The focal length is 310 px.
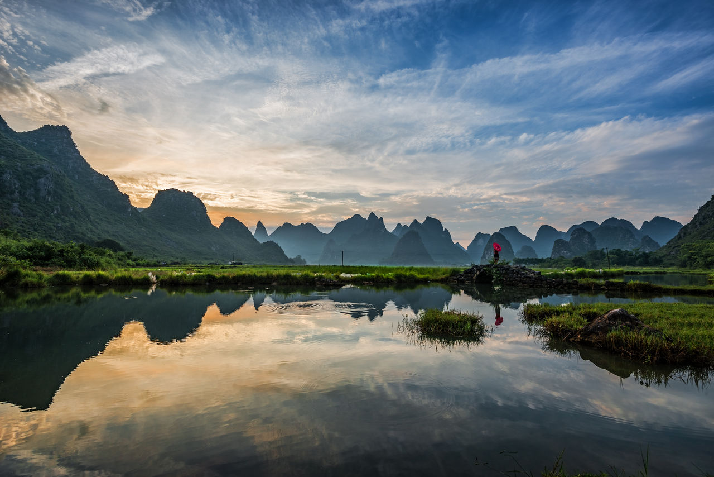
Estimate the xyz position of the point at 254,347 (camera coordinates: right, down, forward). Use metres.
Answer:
(-2.89, 3.08, 8.85)

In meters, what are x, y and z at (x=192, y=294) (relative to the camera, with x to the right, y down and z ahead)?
(-11.42, 3.85, 21.69)

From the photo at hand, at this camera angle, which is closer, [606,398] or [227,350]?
[606,398]

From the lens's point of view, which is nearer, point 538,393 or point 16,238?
point 538,393

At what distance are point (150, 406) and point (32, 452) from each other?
142 cm

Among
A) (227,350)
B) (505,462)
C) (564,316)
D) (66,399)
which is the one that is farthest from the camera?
(564,316)

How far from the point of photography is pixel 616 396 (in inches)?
233

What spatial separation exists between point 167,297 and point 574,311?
71.8 ft

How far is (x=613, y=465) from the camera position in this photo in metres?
3.85

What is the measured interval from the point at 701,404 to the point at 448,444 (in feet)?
16.9

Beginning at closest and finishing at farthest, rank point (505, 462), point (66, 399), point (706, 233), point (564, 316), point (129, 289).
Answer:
point (505, 462) → point (66, 399) → point (564, 316) → point (129, 289) → point (706, 233)

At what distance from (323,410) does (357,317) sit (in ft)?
28.1

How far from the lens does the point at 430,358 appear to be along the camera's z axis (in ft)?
26.2

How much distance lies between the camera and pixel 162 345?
912 cm

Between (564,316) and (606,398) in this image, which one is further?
(564,316)

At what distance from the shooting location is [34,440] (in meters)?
4.26

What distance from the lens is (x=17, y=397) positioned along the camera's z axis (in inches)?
222

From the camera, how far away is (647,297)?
2039 centimetres

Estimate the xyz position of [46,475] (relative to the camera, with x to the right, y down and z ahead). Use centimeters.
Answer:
(-354, 269, 356)

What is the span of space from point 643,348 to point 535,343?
2.57 metres

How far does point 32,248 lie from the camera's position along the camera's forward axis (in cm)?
3170

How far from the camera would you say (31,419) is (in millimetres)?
4863

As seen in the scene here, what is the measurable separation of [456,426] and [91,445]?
5.00 meters
